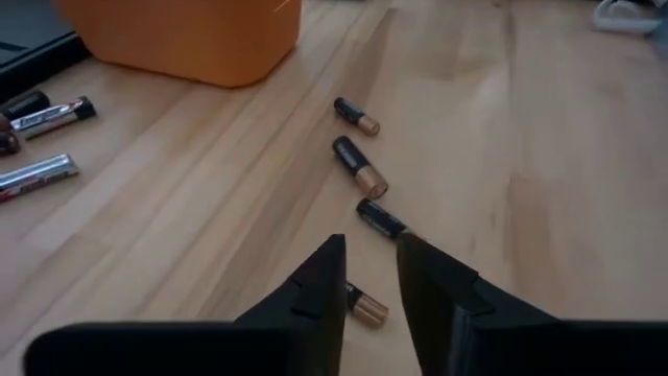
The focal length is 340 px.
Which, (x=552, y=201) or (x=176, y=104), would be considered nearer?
(x=552, y=201)

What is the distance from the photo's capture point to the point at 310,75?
0.990 ft

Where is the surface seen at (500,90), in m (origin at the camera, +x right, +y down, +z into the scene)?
(0.141, -0.086, 0.288)

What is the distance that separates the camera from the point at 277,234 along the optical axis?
0.613ft

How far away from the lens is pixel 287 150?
23.3 centimetres

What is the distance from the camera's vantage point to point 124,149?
233mm

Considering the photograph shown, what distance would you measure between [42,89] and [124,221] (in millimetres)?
188

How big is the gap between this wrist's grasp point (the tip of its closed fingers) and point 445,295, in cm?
4.4

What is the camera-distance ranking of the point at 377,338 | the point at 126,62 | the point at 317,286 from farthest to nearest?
the point at 126,62 > the point at 377,338 > the point at 317,286

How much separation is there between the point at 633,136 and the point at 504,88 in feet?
0.32

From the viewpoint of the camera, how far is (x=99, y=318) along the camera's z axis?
15.5cm

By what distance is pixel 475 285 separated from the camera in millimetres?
69

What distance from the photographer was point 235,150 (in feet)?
0.76

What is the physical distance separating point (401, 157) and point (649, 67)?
28.1cm

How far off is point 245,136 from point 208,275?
4.36 inches

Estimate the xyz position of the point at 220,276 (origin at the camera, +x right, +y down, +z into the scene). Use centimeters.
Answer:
(-5.8, 4.3, 16.9)

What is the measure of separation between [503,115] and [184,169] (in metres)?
0.24

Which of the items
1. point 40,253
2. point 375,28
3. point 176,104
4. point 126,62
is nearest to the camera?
point 40,253

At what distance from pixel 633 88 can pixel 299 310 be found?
36.8 cm

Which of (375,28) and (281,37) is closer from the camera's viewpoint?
(281,37)

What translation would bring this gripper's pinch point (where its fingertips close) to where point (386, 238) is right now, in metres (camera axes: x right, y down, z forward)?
(0.018, 0.007, 0.076)

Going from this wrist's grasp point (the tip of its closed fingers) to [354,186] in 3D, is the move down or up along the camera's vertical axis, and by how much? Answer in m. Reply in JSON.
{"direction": "up", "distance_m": 0.022}

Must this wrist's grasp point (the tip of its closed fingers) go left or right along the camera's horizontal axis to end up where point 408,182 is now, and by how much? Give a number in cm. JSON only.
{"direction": "right", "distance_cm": 3.6}

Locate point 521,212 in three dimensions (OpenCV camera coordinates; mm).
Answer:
(110, 13, 199)

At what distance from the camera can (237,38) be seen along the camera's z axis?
24.6 centimetres

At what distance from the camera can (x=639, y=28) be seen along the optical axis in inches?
13.91
